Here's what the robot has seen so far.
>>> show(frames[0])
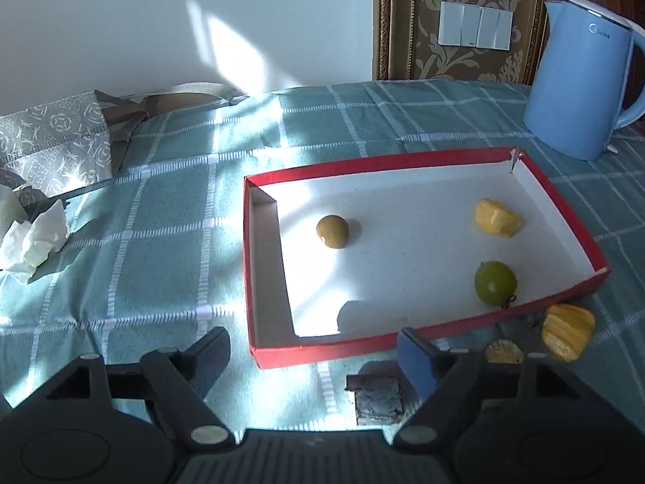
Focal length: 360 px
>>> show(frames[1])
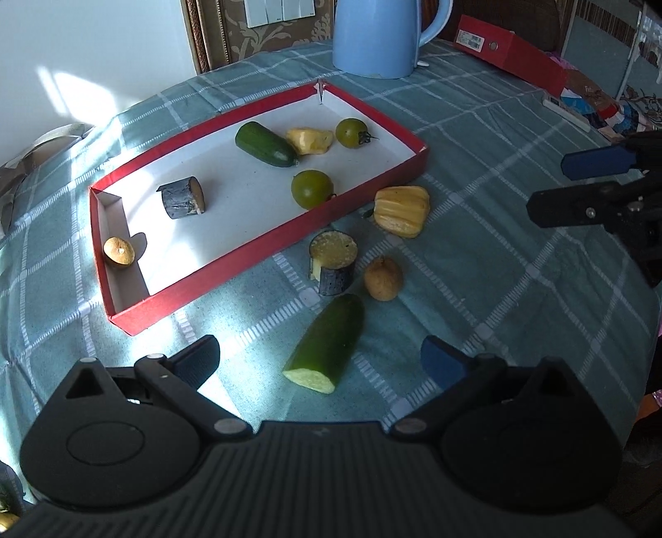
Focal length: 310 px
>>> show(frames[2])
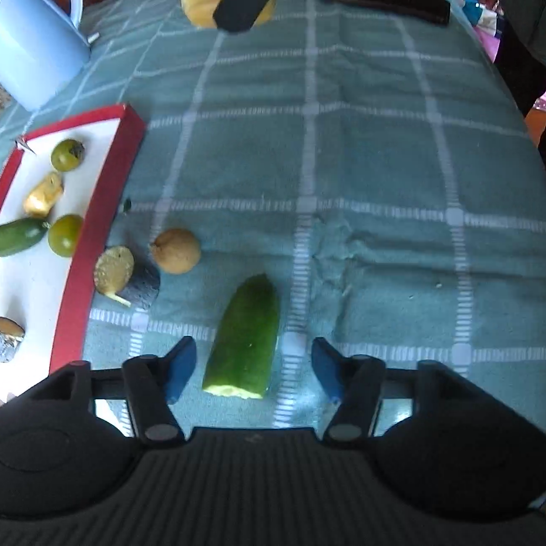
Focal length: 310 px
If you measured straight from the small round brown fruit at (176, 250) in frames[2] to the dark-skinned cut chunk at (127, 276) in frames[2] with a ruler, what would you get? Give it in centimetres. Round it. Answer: about 3 cm
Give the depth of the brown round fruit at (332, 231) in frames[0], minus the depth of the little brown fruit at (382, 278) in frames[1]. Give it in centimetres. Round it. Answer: 9 cm
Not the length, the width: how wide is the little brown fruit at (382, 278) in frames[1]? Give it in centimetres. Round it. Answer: about 3 cm
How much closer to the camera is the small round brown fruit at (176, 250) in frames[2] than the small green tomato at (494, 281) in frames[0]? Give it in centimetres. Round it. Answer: 6 cm
